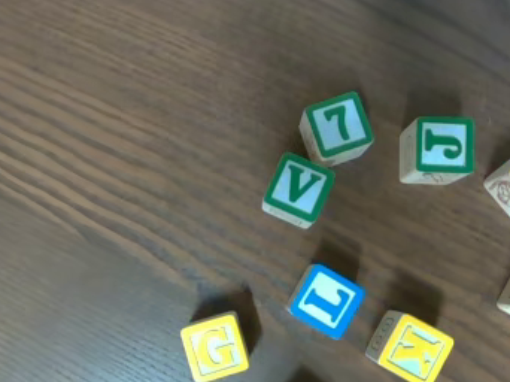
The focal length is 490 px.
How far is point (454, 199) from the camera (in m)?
0.282
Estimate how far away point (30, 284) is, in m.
0.295
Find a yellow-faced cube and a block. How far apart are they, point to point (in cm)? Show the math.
Yellow-faced cube: at (213, 345), depth ≈ 25.5 cm
Block: at (410, 348), depth ≈ 24.9 cm
Difference in the image plane ≈ 10.2 cm
Depth difference = 25.5 - 24.9 = 0.6 cm
Total distance = sqrt(difference in the image plane^2 + depth difference^2) = sqrt(10.2^2 + 0.6^2) = 10.2 cm
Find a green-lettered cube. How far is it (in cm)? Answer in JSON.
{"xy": [436, 143], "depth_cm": 25.4}
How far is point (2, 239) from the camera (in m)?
0.297
